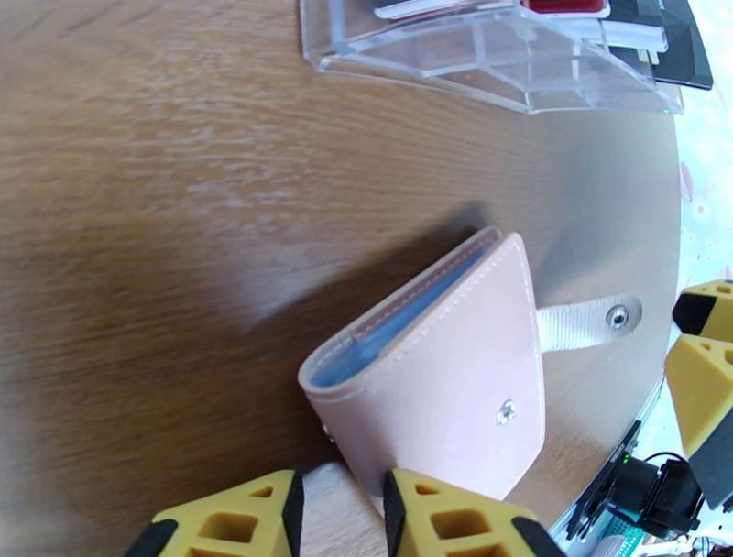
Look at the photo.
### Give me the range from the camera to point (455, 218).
10.6 centimetres

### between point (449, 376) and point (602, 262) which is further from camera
point (602, 262)

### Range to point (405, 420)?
8.5 centimetres

